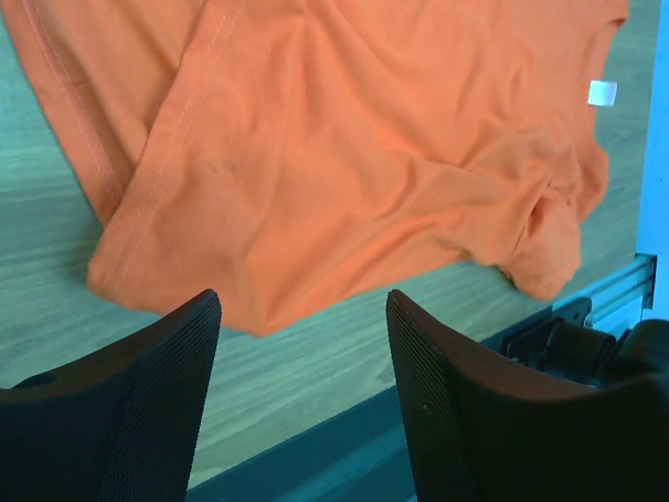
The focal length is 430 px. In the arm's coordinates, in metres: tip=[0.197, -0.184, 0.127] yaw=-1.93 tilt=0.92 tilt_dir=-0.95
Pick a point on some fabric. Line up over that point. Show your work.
Fabric: at (291, 145)
Where the gripper would land: (193, 250)
Gap right in the image ≈ 0.073 m
Gap up in the image ≈ 0.058 m
Image right, in the arm's axes = (cos(yaw), sin(yaw)) = (cos(-1.93), sin(-1.93)) = (-0.352, -0.936)
Image up, in the arm's axes = (-sin(yaw), cos(yaw)) = (0.936, -0.352)
Move = gap right × image right + gap up × image up = 0.073 × (-0.352, -0.936) + 0.058 × (0.936, -0.352) = (0.029, -0.089) m
New position = tip + move = (0.197, -0.184) + (0.029, -0.089) = (0.226, -0.273) m
Distance to move = √(0.029² + (-0.089)²) = 0.094 m
Lined up before moving (within 0.02 m)? 0.094 ≥ 0.02, so no
